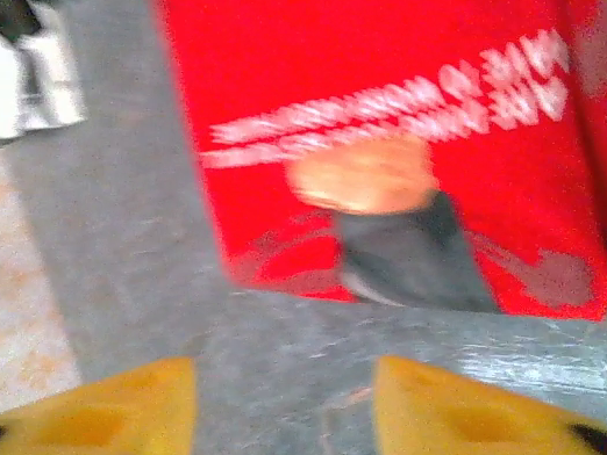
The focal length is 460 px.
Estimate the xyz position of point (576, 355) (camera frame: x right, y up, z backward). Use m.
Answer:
(0.098, -0.046, -0.170)

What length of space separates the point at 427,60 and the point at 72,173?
1.339ft

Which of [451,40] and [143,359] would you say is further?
[143,359]

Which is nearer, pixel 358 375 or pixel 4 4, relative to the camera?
pixel 4 4

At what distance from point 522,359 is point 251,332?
175mm

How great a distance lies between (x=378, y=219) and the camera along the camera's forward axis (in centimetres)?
18.4

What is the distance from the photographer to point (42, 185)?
0.534 metres

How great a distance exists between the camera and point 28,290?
68.4cm

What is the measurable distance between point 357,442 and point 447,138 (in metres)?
0.187

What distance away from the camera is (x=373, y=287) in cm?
18.6

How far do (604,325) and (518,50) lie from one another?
0.098 metres

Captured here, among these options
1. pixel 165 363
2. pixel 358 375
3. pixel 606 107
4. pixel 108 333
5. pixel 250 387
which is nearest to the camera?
pixel 165 363

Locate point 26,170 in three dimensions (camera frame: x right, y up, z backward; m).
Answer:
(-0.358, 0.074, -0.564)

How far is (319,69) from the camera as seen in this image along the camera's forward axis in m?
0.189

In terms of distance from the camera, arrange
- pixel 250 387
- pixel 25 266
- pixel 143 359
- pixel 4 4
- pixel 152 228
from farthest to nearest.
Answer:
pixel 25 266, pixel 143 359, pixel 152 228, pixel 250 387, pixel 4 4

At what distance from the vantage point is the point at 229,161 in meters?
0.235

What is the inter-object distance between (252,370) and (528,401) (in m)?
0.268

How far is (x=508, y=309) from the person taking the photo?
15.4 cm

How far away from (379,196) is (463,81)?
5.3 cm

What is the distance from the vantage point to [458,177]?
6.35 inches

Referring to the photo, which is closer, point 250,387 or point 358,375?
point 358,375

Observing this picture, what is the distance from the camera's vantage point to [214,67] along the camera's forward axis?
0.744 feet

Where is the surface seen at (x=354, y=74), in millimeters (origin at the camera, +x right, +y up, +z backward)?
(20, 61, -180)
